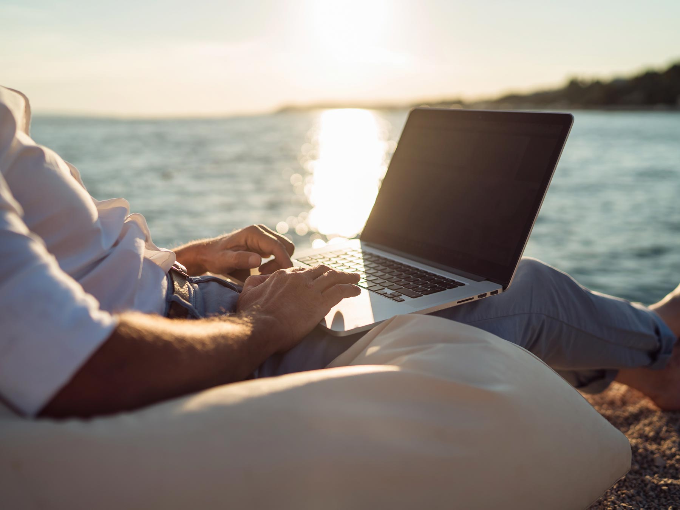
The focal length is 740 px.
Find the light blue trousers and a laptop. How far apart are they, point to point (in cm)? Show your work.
Light blue trousers: pixel (521, 322), depth ≈ 90.4 cm
Laptop: pixel (447, 214), depth ≈ 102.7 cm
Offset across the image ≈ 15.6 cm
Depth offset = 102.7 − 90.4 = 12.3 cm
Total distance = √(offset across the image² + depth offset²) = √(15.6² + 12.3²) = 19.9 cm
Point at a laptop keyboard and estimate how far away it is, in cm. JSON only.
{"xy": [385, 274], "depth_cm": 97.5}
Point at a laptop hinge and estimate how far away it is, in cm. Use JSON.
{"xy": [426, 261], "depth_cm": 102.9}
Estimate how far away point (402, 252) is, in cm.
107.7
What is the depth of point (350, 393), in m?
0.67
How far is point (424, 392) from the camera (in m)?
0.68
